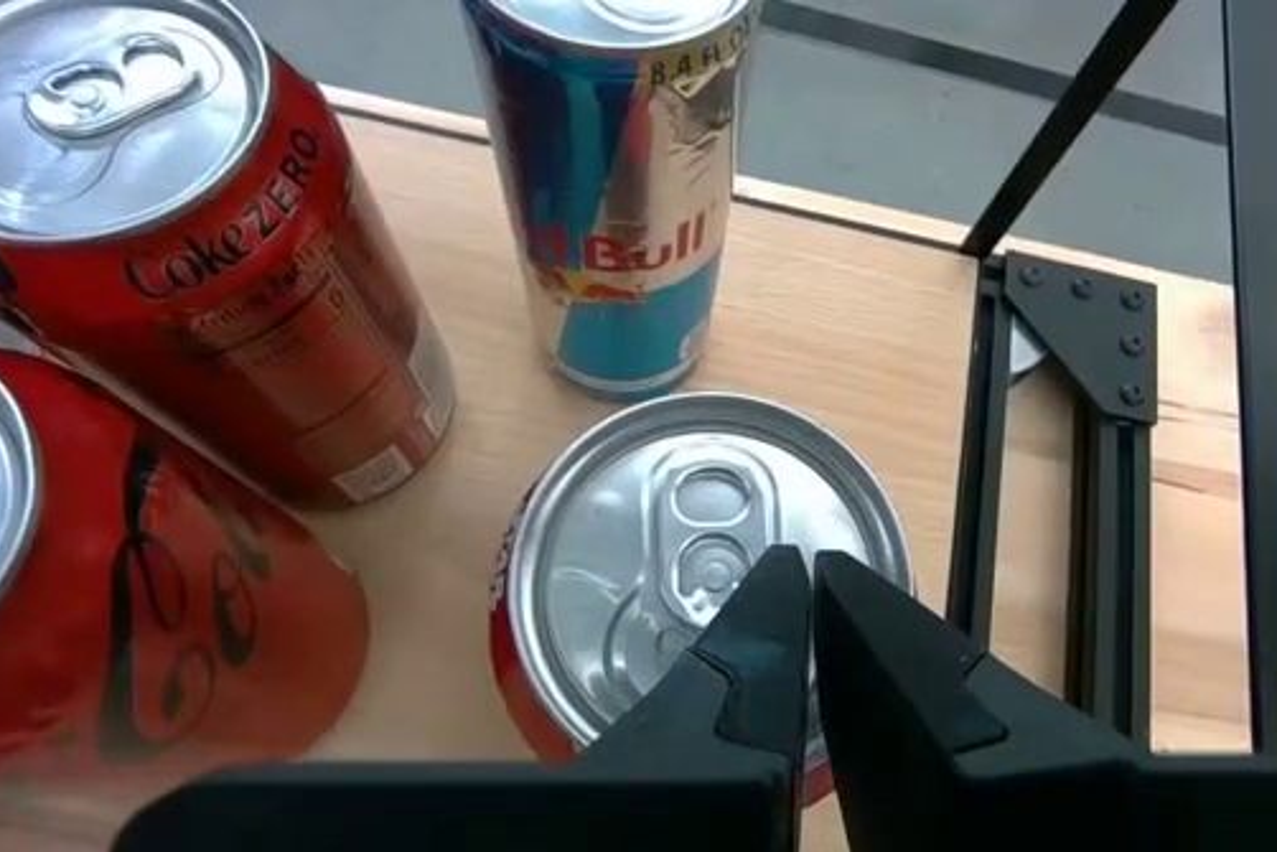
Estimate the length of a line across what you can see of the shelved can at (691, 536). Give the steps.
Real size ≈ 5.6 cm
Endpoints: (490, 632), (856, 458)
Size in pixels = √((856 - 490)² + (632 - 458)²) = 405 px
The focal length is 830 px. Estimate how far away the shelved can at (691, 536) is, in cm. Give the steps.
Depth = focal length × real size / size in pixels = 830 × 5.6 / 405 = 11.5 cm
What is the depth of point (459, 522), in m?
0.23
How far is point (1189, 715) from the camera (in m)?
0.28
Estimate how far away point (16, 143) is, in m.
0.12
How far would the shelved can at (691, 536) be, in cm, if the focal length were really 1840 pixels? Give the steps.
Depth = focal length × real size / size in pixels = 1840 × 5.6 / 405 = 25.4 cm
